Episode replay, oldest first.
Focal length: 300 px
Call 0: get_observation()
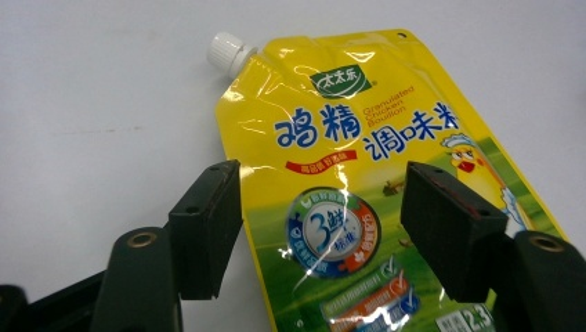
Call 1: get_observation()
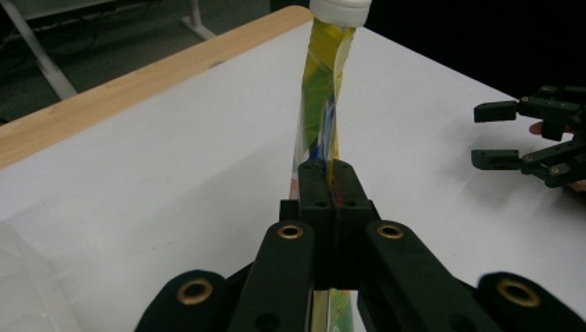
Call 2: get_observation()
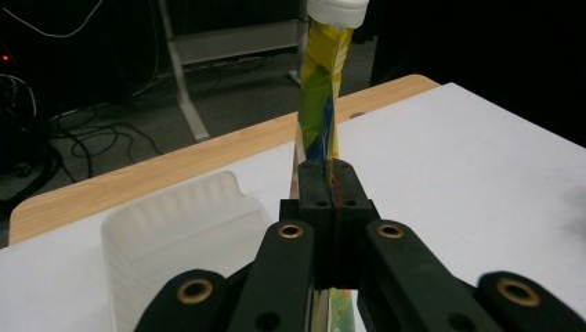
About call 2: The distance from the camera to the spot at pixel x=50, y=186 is 1.240m.
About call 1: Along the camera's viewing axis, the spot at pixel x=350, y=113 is 0.378m out.
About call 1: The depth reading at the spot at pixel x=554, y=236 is 0.292m.
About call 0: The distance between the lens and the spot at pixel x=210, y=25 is 0.205m.
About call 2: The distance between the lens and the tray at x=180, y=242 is 0.277m.
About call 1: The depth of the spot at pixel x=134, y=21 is 1.669m.
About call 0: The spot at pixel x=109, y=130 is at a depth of 0.165m.
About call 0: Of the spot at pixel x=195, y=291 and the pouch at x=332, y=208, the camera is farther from the pouch at x=332, y=208.
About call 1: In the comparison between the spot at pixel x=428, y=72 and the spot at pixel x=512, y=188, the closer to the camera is the spot at pixel x=512, y=188.
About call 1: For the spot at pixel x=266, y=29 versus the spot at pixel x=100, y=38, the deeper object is the spot at pixel x=100, y=38.
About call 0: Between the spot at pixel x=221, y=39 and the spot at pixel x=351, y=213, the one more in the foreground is the spot at pixel x=351, y=213.
